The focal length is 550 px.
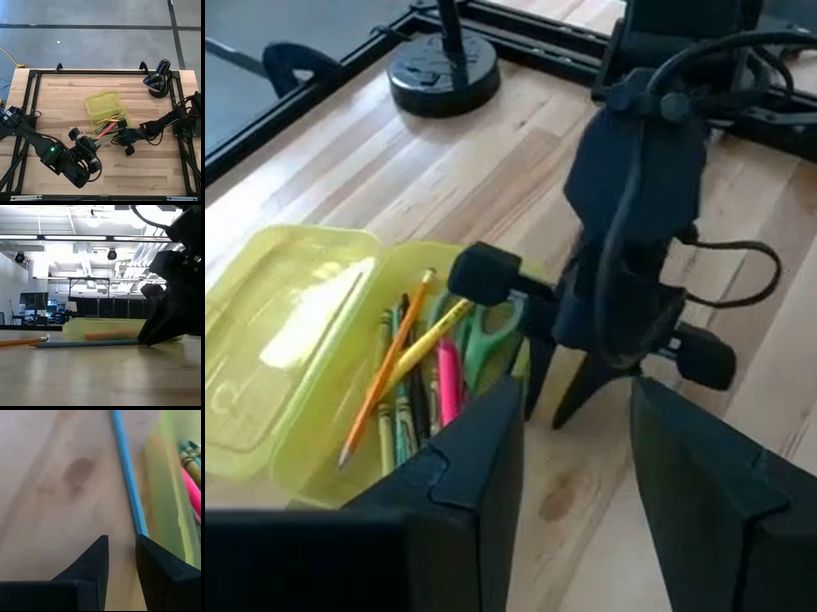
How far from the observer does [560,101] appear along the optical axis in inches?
24.41

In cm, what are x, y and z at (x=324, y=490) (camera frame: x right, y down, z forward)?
(-12.6, 12.5, 37.7)

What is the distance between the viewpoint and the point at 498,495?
7.2 cm

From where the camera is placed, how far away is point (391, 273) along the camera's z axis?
483 mm

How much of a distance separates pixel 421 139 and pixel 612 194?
405 millimetres

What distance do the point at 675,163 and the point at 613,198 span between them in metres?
0.03

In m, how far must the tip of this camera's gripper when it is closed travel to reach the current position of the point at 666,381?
0.32

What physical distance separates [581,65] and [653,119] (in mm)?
444

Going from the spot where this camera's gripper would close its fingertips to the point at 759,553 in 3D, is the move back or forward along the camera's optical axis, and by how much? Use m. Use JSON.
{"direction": "back", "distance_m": 0.053}

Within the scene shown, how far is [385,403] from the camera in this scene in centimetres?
40.1

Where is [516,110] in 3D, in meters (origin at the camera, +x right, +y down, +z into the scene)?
(0.007, -0.218, 0.617)

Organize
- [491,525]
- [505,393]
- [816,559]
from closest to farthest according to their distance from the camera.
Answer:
[816,559] → [491,525] → [505,393]

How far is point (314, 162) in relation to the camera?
0.60 meters

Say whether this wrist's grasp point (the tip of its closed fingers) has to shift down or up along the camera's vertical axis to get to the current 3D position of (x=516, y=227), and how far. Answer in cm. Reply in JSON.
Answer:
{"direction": "up", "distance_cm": 9.4}

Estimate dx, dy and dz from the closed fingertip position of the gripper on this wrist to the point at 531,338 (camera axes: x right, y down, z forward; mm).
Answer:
(-1, 2, 248)

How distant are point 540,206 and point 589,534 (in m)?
0.30

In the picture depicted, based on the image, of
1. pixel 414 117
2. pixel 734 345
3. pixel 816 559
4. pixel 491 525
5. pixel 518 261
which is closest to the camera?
pixel 816 559

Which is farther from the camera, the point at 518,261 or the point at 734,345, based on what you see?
the point at 734,345

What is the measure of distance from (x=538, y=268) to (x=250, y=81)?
2386mm

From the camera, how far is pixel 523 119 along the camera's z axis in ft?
2.00

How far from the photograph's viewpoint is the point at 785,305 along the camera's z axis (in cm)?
44.0

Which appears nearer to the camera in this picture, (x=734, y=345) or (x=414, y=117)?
(x=734, y=345)

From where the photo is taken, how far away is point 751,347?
420 mm

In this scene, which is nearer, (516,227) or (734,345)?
(734,345)

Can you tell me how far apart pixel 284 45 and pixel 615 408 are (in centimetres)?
56.4

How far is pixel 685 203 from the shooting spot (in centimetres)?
23.8

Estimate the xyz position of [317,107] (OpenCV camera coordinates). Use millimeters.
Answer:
(-224, -231, 650)
